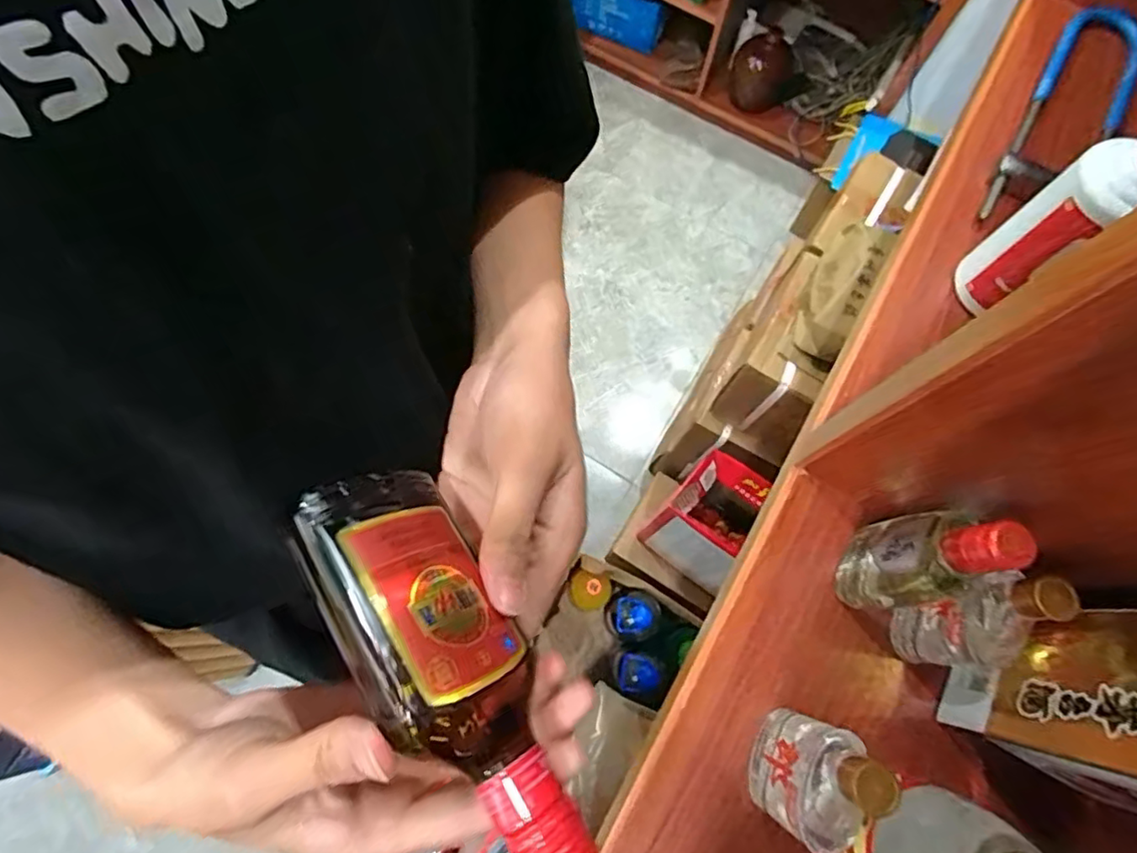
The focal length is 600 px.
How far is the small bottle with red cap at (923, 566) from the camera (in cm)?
39.6
